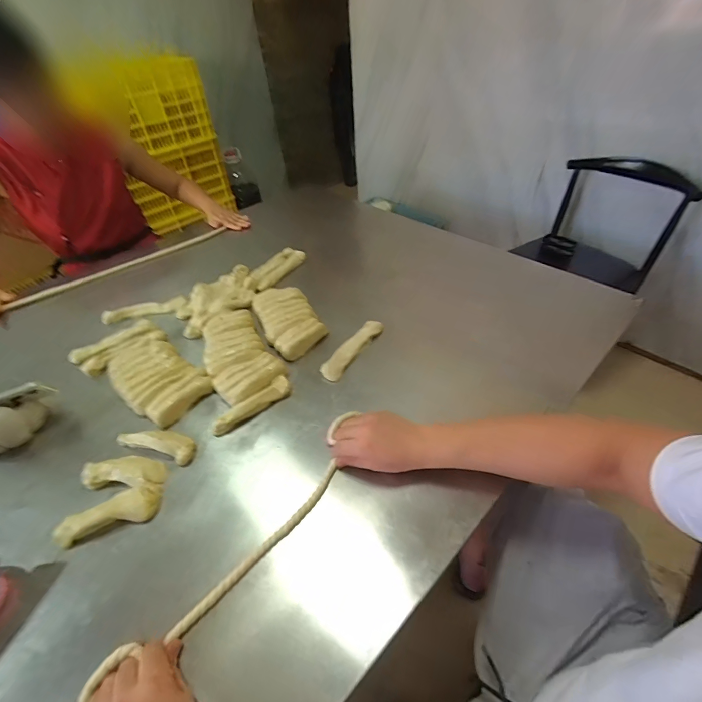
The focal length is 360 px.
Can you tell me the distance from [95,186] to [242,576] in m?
1.256

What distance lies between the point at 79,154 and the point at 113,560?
1.155 m

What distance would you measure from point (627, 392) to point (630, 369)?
0.084 meters

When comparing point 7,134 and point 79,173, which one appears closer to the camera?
point 7,134

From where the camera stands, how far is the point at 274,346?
74.9 cm

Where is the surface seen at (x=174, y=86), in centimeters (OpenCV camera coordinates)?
(-83.9, -126.1, 170.7)

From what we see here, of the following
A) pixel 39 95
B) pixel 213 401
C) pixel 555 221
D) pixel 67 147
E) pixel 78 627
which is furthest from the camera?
pixel 555 221

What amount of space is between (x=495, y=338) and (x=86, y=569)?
0.885m

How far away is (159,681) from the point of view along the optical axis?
0.335 meters

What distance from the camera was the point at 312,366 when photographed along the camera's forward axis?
71.5 cm

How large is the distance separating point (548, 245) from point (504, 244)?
36.4cm

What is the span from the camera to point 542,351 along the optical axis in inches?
33.80

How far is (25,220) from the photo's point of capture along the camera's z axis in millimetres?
1100

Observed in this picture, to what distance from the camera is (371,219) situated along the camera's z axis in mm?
1144

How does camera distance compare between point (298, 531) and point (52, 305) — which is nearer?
point (298, 531)

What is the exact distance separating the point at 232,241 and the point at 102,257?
472 mm

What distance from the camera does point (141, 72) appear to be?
158.8 cm

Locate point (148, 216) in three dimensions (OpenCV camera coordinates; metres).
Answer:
(-1.134, -0.758, 2.012)

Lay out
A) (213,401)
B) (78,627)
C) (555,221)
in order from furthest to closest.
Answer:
(555,221) → (213,401) → (78,627)

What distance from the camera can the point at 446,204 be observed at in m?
1.538

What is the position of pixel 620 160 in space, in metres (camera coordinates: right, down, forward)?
(0.753, -0.533, 0.997)

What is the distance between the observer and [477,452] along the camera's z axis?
0.479 m

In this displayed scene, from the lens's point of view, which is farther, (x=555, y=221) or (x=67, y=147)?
(x=555, y=221)
